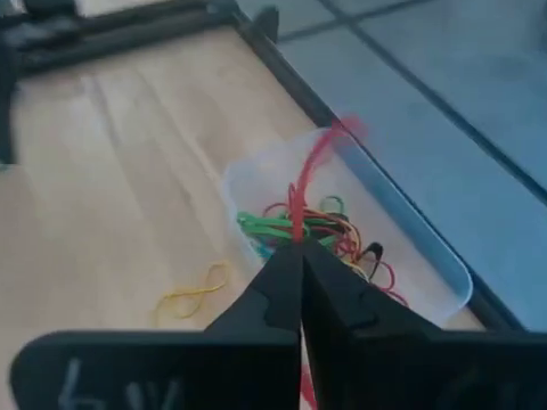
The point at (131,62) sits 20.9in from the camera.
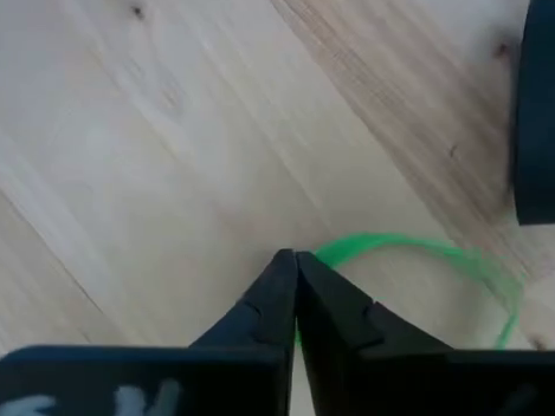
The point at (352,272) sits 4.3in from the camera.
